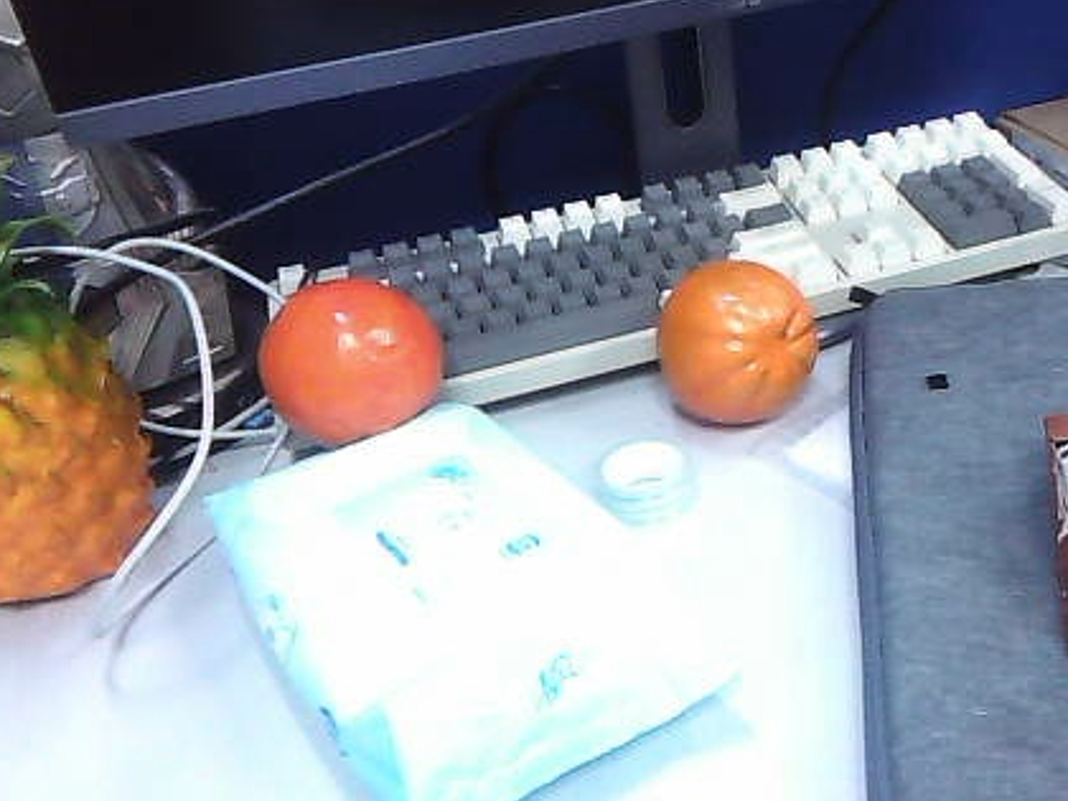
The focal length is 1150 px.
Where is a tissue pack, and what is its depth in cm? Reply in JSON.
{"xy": [474, 609], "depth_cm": 39.6}
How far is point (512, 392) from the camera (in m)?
0.570
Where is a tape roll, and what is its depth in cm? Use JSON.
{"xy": [647, 479], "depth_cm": 49.8}
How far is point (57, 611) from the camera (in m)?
0.492
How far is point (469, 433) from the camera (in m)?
0.495
